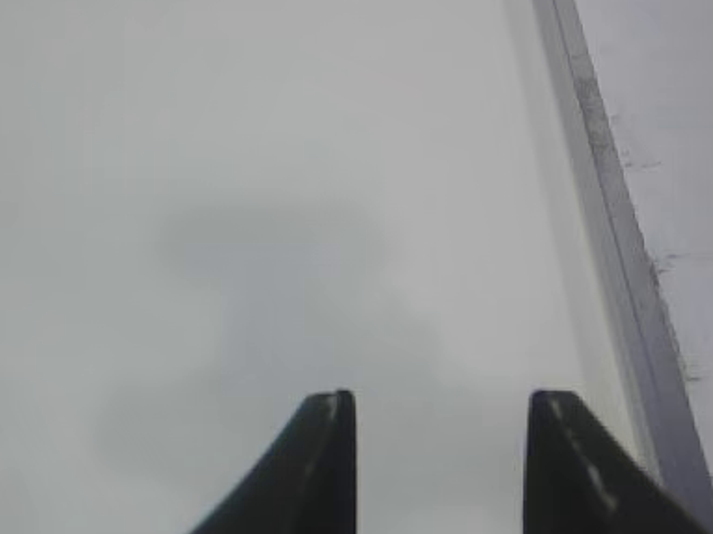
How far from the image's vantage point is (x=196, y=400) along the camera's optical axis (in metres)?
0.367

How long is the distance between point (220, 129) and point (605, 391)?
227 millimetres

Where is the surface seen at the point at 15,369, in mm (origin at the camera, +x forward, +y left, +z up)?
(386, 137, -41)

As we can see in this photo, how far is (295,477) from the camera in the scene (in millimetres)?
95

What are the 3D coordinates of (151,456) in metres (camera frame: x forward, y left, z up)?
(0.355, 0.076, -0.071)

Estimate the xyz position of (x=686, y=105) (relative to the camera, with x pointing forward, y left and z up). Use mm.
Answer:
(425, -157, 77)

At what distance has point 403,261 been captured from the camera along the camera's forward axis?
396 mm

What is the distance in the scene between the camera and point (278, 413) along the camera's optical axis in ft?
1.180

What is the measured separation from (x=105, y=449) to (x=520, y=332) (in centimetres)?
16.6

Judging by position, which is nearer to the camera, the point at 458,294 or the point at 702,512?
the point at 702,512

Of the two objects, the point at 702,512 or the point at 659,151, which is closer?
the point at 702,512

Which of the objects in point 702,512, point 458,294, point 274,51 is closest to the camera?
point 702,512

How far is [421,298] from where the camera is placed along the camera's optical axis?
38.4 centimetres

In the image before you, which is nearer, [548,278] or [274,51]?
[548,278]

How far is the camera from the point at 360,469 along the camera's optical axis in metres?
0.342

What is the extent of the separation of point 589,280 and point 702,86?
0.126m

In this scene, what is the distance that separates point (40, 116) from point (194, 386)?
18.7 cm

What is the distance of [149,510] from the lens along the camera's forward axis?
0.343m

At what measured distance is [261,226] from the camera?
0.416m

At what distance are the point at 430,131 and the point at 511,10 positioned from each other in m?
0.101

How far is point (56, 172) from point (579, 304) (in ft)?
0.835

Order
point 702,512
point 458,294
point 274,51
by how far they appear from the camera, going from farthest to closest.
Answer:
point 274,51 → point 458,294 → point 702,512

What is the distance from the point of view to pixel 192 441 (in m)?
0.357
